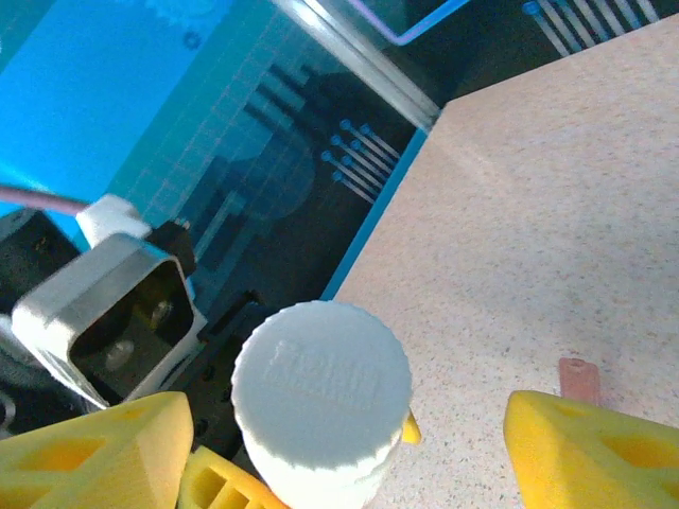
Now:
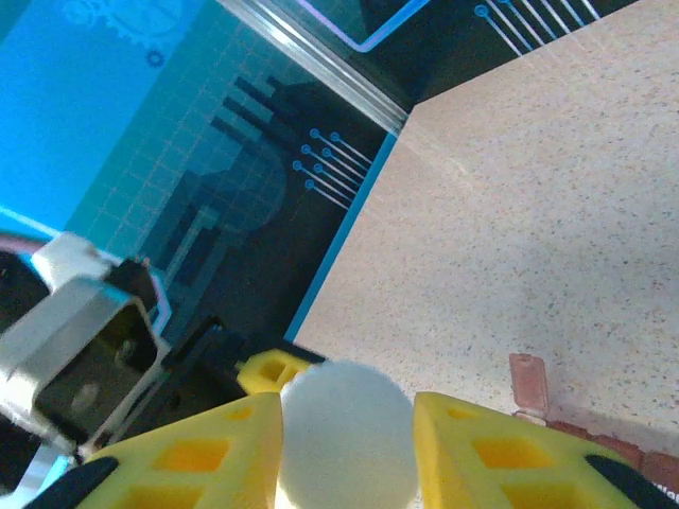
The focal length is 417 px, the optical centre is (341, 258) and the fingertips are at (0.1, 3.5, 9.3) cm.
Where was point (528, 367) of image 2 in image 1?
[580, 372]
